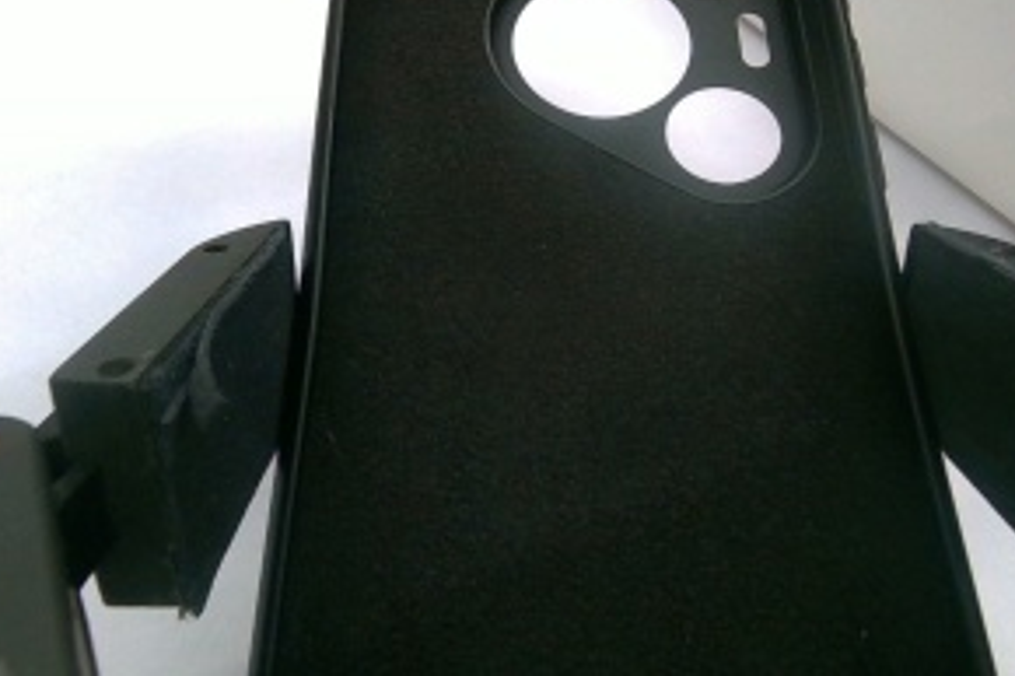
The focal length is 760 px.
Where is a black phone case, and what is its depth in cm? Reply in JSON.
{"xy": [614, 478], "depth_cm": 8.4}
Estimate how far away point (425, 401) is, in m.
0.089
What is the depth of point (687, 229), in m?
0.094
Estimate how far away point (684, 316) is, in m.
0.091
